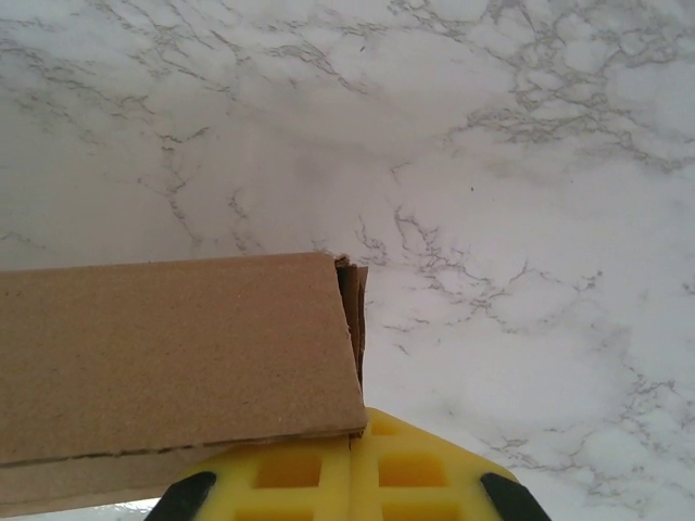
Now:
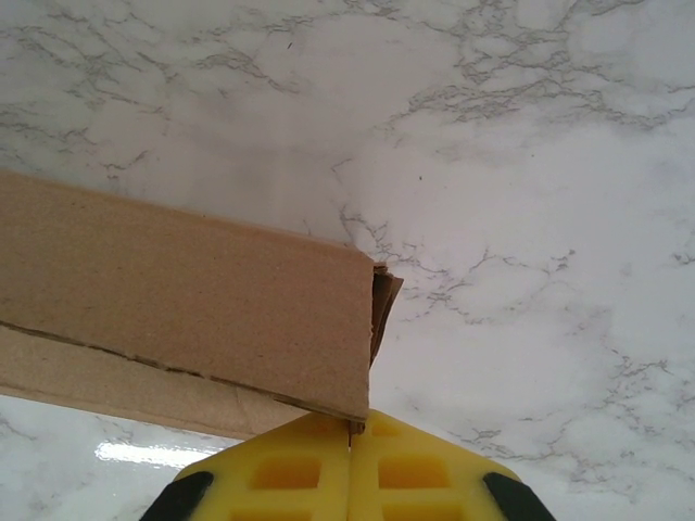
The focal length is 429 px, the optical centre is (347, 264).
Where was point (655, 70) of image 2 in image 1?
[674, 121]
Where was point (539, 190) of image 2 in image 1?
[575, 213]
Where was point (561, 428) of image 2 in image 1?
[582, 440]
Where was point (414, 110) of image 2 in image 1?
[471, 125]
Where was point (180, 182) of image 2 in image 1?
[239, 164]
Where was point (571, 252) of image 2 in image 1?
[599, 273]
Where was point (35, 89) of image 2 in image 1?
[96, 49]
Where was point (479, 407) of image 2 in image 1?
[509, 415]
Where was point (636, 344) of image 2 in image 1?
[650, 364]
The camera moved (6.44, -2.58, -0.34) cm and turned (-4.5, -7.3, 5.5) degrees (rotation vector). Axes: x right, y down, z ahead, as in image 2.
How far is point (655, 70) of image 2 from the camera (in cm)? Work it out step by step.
Match in image 1: (674, 121)
Lens distortion: small
Corrected for the turn = (674, 121) rotated by (4.5, 7.3, -5.5) degrees = (764, 24)
Disparity in x = 764 - 655 = 109 px
Pixels from centre = 764 - 347 = 417 px
Depth = (focal length · move right - pixels from centre · move ahead) / disparity = (429 · 6.44 - 417 · (-0.34)) / 109 = (2762.76 - (-141.78)) / 109 = 2904.54 / 109 = 26.6 cm
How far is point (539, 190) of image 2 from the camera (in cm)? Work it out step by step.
Match in image 1: (575, 213)
Lens distortion: small
Corrected for the turn = (575, 213) rotated by (4.5, 7.3, -5.5) degrees = (646, 146)
Disparity in x = 646 - 539 = 107 px
Pixels from centre = 646 - 347 = 299 px
Depth = (focal length · move right - pixels from centre · move ahead) / disparity = (429 · 6.44 - 299 · (-0.34)) / 107 = (2762.76 - (-101.66)) / 107 = 2864.42 / 107 = 26.8 cm
